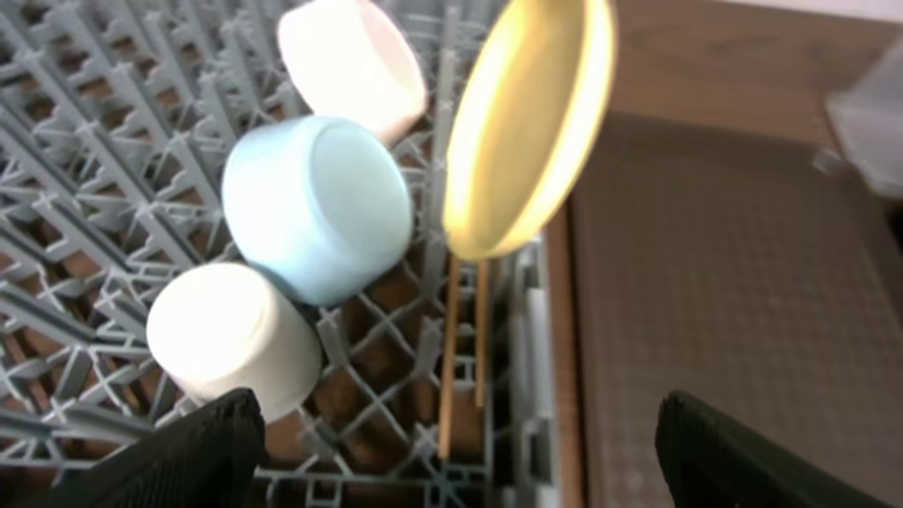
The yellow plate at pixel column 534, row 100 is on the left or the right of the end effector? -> right
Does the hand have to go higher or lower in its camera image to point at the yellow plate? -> up
